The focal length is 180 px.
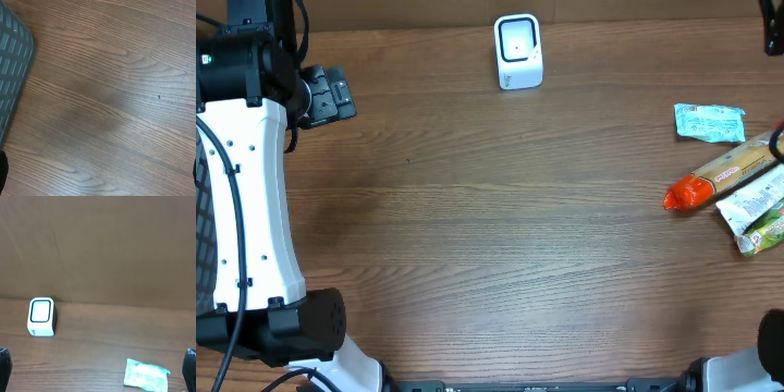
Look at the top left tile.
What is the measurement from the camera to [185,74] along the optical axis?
14.44 inches

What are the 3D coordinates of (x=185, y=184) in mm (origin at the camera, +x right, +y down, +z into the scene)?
(185, 183, 370)

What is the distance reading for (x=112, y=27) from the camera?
0.38 m

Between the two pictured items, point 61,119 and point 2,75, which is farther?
point 61,119

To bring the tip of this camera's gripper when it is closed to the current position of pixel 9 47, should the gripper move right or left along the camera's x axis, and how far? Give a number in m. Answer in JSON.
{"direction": "left", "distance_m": 0.141}

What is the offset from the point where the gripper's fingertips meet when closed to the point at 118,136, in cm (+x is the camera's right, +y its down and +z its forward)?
(4.5, 4.9, 28.9)

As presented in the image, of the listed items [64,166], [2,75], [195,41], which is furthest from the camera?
[64,166]

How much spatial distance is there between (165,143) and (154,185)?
3.70 inches

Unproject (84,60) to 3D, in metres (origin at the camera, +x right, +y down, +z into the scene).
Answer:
(-0.029, -0.082, 0.390)

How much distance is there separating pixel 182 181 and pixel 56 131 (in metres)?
0.29

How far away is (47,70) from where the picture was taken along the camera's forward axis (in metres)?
0.40

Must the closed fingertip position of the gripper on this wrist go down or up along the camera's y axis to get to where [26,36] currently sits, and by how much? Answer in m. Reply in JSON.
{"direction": "up", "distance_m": 0.149}

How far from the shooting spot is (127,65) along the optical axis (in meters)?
0.38

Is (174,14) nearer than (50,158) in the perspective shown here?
Yes

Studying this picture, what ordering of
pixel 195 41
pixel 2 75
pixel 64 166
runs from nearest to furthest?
pixel 2 75 < pixel 195 41 < pixel 64 166

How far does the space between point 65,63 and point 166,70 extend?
0.22 m

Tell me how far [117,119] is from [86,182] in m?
0.16

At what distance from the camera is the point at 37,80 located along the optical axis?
0.40 m

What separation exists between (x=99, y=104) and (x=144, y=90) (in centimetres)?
10.0

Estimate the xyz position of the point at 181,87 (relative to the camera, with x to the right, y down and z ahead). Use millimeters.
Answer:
(173, -22, 368)

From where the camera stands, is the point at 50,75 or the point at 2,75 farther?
the point at 50,75

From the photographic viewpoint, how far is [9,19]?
26.5 cm

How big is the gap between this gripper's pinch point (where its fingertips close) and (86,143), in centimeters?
30.6

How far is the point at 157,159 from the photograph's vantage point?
1.233 ft

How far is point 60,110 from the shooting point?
398 millimetres

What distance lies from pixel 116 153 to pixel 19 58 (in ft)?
0.90

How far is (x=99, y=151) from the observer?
0.39 metres
